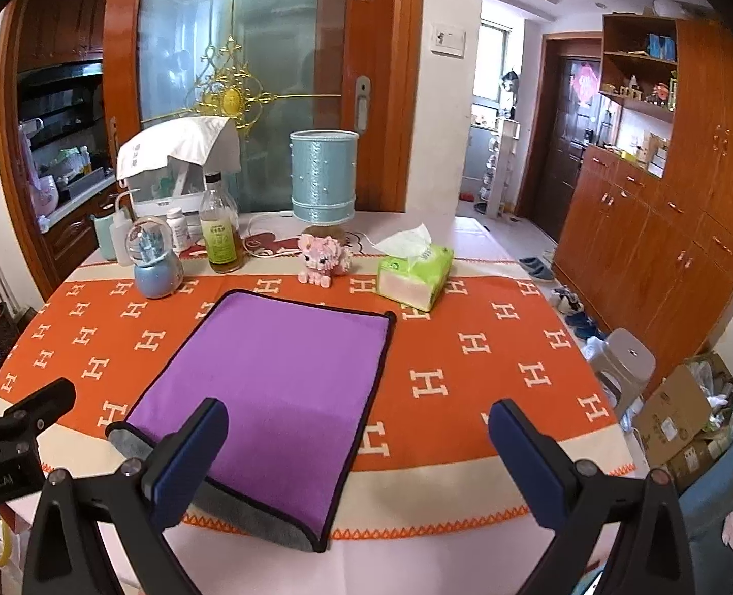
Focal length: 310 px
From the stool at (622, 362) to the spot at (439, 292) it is ninety-four centimetres.
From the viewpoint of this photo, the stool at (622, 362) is eighty-seven centimetres away.
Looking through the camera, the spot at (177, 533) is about twenty centimetres away.
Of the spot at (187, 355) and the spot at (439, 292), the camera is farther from the spot at (439, 292).
